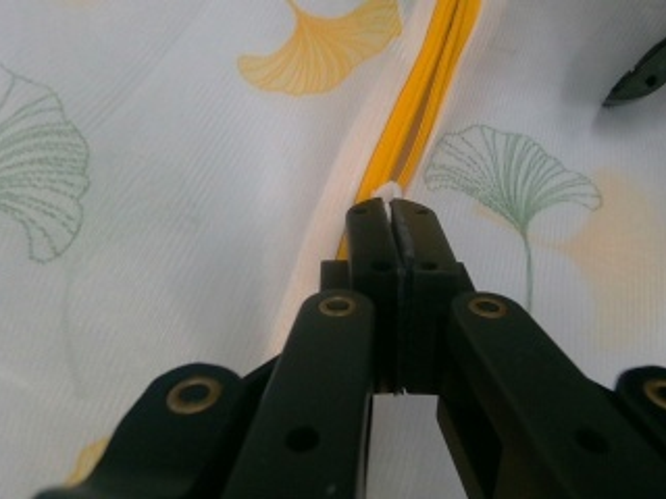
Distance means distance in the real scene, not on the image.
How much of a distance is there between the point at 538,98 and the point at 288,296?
103 millimetres

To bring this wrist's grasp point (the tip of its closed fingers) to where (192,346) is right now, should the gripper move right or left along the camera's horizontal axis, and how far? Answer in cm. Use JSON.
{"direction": "left", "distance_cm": 4.9}

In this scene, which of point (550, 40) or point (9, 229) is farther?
point (550, 40)

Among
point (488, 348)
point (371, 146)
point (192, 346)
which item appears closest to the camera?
point (488, 348)

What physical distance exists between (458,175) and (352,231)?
0.05m

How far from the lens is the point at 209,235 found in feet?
0.39

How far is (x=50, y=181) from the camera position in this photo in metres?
0.12

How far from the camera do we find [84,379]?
105 mm

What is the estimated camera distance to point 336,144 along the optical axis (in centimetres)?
13.0

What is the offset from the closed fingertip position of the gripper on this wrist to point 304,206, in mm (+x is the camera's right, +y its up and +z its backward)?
(-23, 14, -13)

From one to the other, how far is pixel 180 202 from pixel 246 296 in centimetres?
3.1

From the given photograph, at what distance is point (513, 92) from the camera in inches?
5.61

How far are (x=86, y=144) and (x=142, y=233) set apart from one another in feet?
0.10

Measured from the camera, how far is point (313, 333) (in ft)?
0.23

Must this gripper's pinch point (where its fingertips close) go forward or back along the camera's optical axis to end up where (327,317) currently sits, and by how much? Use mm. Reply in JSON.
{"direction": "back", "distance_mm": 39}

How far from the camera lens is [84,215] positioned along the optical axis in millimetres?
117

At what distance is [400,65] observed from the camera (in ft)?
0.46

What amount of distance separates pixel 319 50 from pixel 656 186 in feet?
0.38

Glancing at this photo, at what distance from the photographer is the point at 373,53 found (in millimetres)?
140

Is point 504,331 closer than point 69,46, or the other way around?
point 504,331

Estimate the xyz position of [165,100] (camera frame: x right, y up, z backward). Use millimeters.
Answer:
(-47, 42, -129)

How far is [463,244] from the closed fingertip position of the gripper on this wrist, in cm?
2.5

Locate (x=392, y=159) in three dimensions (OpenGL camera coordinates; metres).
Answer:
(0.017, 0.026, -0.129)

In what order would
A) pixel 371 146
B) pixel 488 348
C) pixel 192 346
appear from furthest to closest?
pixel 371 146
pixel 192 346
pixel 488 348

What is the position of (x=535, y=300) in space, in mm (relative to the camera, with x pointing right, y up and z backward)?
(56, -14, -122)

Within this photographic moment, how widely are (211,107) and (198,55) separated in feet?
0.06

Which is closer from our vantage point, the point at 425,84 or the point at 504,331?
the point at 504,331
